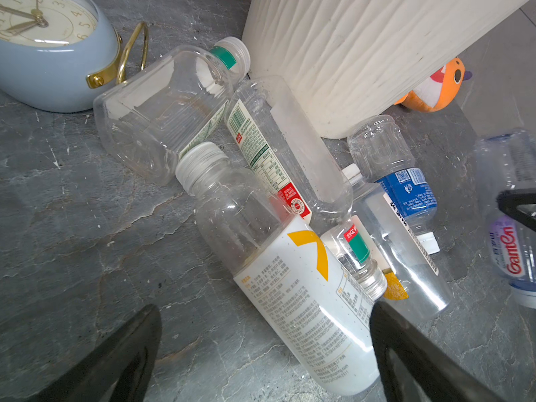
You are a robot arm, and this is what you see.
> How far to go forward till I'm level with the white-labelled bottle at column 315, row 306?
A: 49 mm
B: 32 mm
B
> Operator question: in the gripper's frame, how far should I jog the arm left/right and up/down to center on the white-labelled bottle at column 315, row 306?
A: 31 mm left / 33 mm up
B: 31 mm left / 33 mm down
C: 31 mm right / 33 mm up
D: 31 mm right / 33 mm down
D
